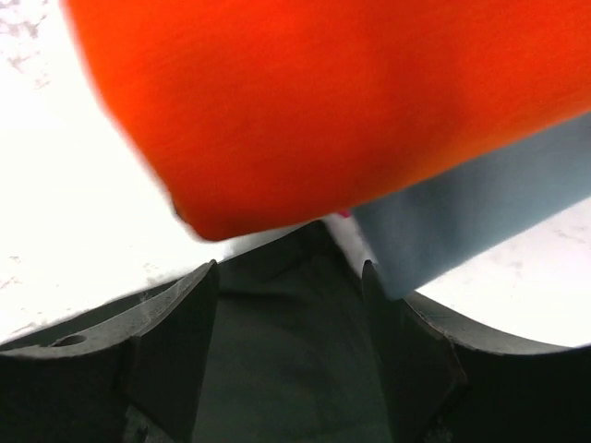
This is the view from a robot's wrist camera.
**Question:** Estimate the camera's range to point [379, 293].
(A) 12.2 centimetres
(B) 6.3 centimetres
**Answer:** A

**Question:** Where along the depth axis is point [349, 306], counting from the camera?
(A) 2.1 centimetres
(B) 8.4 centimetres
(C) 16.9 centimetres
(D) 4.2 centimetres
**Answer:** C

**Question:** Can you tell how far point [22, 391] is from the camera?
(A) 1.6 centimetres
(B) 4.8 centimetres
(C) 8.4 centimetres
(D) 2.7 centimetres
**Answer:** B

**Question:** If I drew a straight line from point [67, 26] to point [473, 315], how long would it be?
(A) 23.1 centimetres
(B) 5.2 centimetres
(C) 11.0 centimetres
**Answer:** A

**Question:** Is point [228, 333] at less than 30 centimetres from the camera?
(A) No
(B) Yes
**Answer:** B

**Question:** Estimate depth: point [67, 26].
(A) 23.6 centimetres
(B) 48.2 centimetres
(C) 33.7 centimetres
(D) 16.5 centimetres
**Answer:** D

